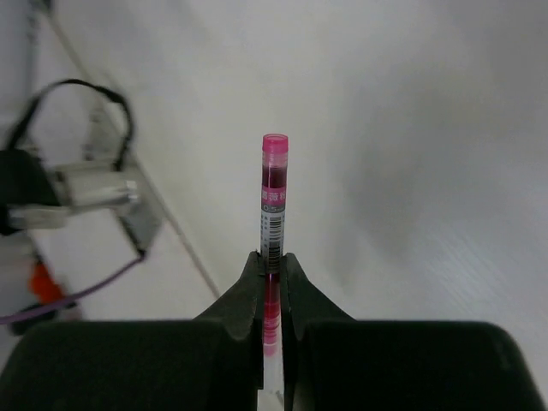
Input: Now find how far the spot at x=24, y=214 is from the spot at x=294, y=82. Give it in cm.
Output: about 31.3 cm
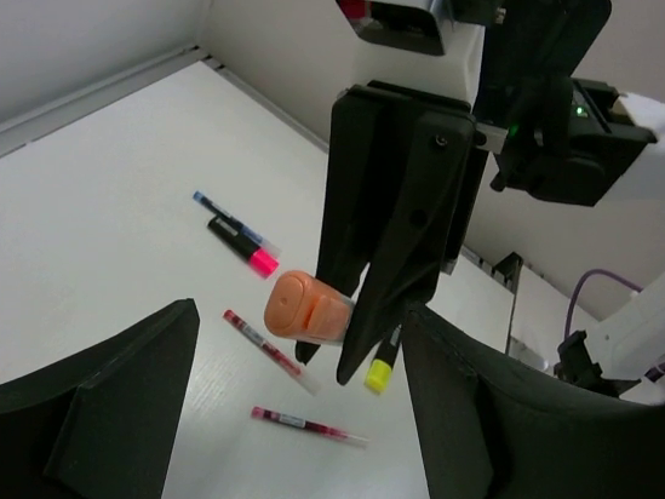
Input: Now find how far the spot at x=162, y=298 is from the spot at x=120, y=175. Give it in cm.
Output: about 18.6 cm
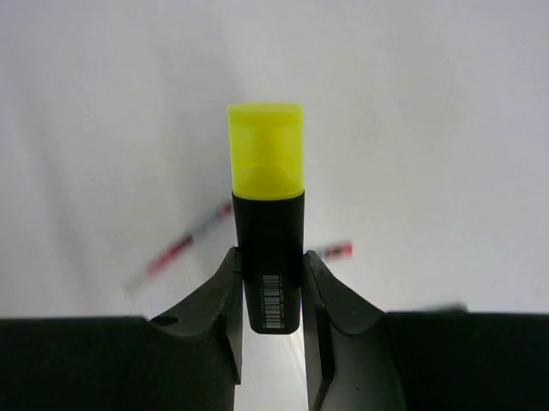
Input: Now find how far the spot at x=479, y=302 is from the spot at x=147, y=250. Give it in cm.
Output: about 33.7 cm
